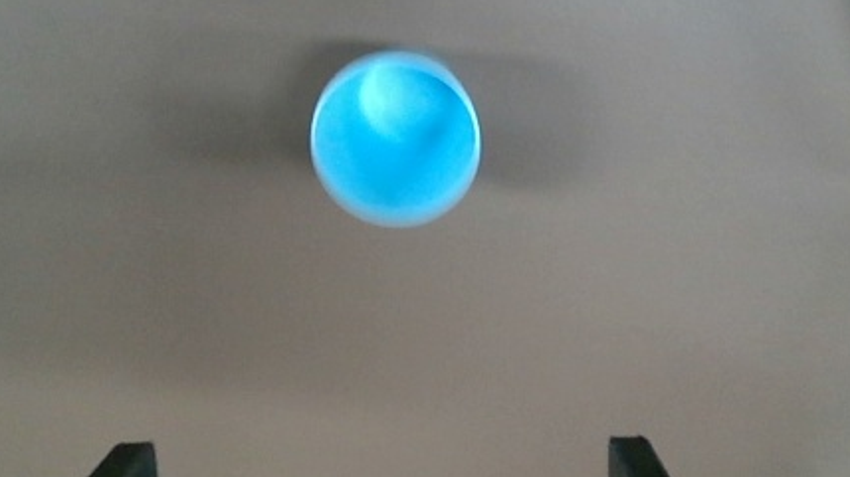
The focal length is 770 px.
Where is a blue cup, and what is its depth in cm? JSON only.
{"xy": [395, 135], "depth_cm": 42.1}
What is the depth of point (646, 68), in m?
0.410
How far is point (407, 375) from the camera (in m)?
0.477
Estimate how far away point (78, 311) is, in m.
0.470
